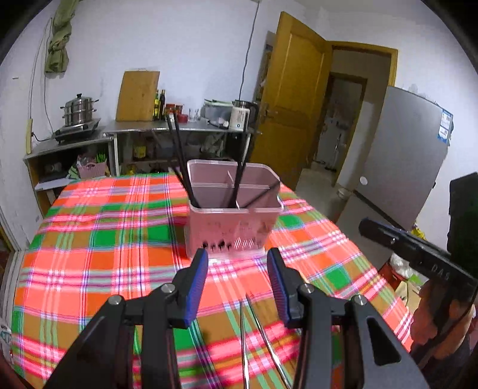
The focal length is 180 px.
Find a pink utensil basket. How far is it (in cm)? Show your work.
Pixel: (218, 229)
Opposite edges: (189, 208), (282, 210)
Size in pixels = √((282 - 189)² + (210 - 208)²) = 93 px
True size ≈ 13.9 cm
Depth = focal length · true size / size in pixels = 180 · 13.9 / 93 = 26.9 cm
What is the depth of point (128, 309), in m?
0.061
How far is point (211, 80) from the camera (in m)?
1.377
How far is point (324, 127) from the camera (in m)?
3.154
